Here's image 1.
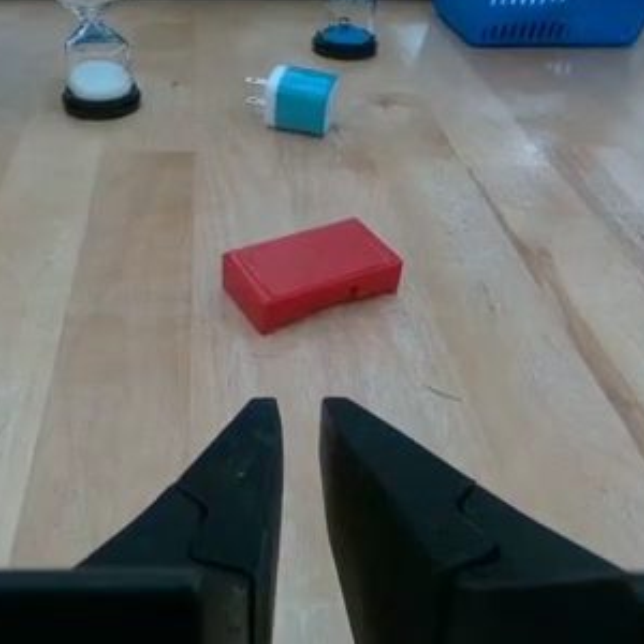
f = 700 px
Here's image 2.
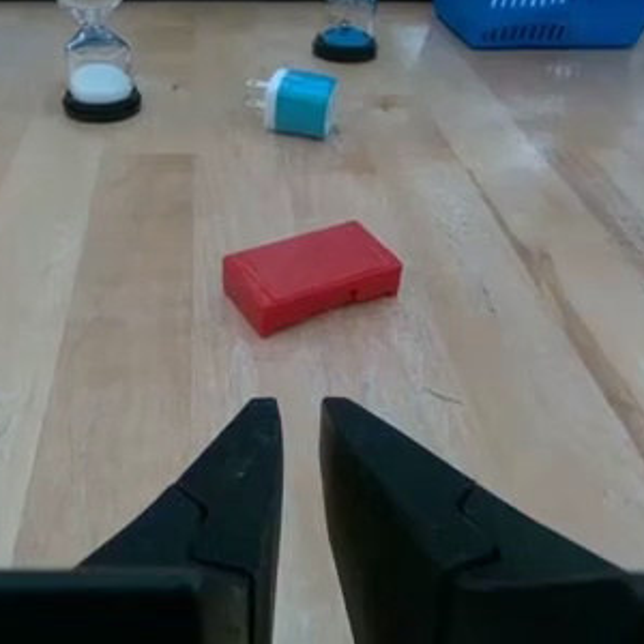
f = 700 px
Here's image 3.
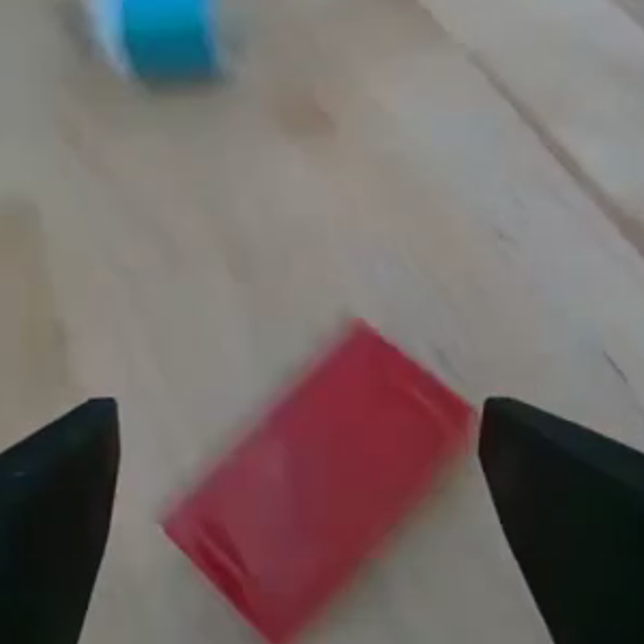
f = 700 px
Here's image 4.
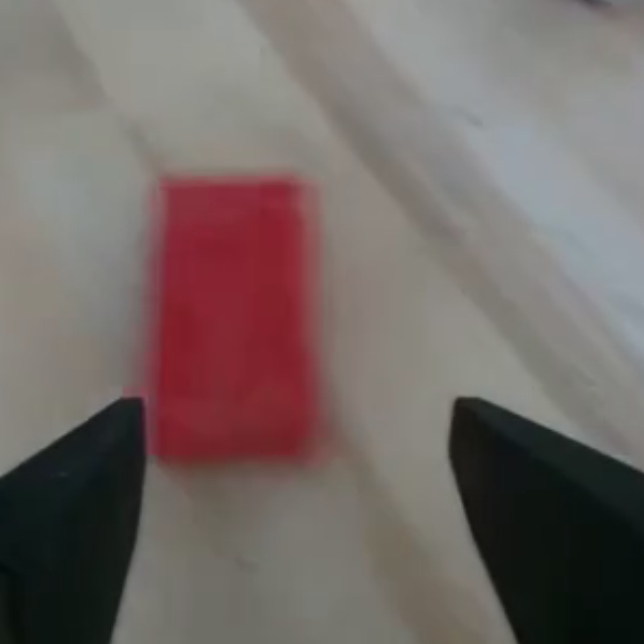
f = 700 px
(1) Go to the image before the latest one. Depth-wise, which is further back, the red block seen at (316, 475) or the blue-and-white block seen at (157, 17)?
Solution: blue-and-white block
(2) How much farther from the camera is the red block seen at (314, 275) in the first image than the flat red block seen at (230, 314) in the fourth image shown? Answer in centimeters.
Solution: 12.2
